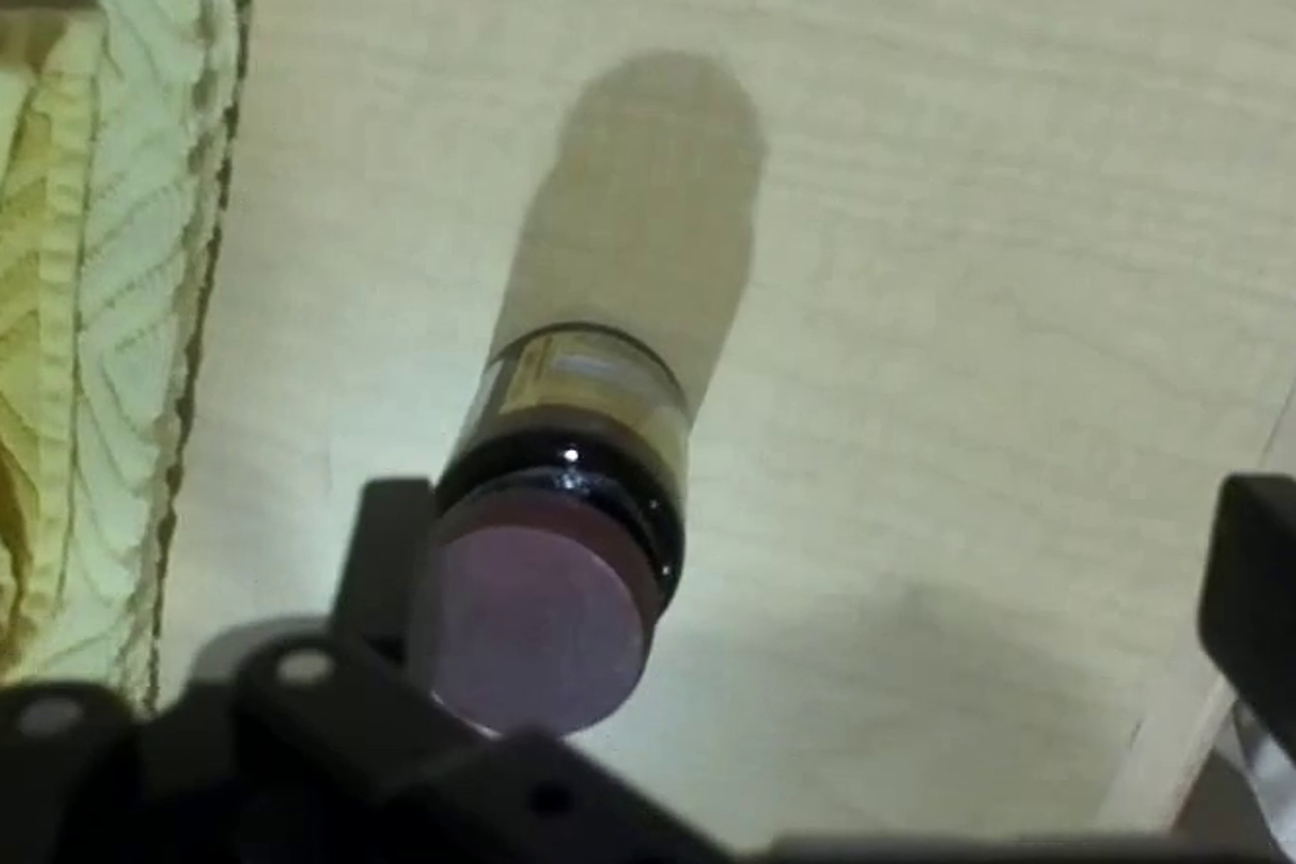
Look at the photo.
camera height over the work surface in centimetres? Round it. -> The camera is at 29 centimetres.
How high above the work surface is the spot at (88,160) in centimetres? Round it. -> It's 2 centimetres up.
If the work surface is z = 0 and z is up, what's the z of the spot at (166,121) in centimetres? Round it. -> Its height is 2 centimetres.
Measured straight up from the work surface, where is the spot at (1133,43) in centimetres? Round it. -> Its height is 0 centimetres.
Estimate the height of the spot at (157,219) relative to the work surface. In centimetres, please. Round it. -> Its height is 2 centimetres.
